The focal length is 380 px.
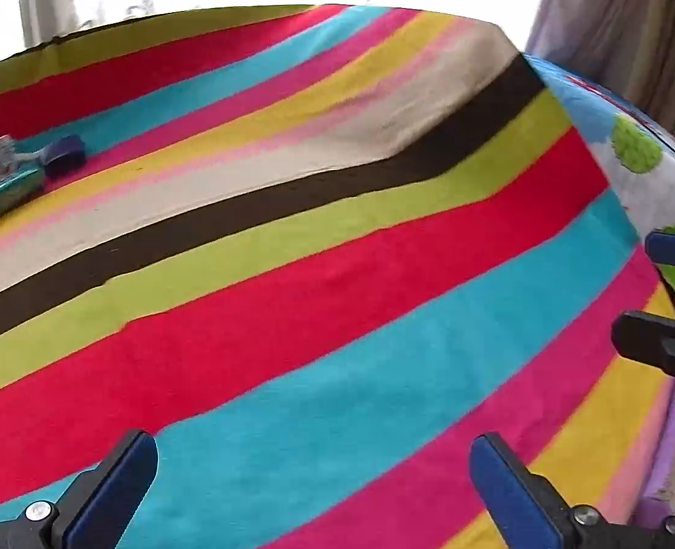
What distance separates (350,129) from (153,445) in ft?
1.097

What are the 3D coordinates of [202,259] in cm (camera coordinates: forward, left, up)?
(22.5, 8.4, 1.1)

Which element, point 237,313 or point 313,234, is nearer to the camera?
point 237,313

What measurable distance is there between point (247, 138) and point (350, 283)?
212 mm

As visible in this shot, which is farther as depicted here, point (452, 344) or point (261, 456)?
point (452, 344)

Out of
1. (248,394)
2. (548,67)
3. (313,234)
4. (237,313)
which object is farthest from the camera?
(548,67)

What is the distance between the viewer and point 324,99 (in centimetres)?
37.2

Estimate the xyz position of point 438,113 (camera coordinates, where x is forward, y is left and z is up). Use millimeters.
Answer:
(339, -101, 161)

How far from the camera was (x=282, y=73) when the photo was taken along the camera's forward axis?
1.284ft

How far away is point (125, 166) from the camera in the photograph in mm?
310

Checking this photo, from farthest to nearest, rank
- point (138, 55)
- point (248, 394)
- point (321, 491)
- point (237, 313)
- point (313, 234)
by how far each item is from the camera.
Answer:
point (138, 55) → point (313, 234) → point (237, 313) → point (248, 394) → point (321, 491)

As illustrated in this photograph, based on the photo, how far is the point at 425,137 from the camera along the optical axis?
1.126 feet

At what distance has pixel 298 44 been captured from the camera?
0.407 m

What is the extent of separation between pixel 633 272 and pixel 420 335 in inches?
9.78

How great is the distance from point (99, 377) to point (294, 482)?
4.38 inches

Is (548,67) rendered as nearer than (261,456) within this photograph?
No

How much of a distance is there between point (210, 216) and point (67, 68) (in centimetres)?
29.8

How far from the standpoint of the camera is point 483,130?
32.8 centimetres

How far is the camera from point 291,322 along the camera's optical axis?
0.645 ft

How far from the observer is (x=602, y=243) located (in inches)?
11.33

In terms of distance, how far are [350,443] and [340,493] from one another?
0.023 metres

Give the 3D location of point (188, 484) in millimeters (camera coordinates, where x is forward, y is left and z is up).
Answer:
(129, 61, -85)

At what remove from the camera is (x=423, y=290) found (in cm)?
22.5
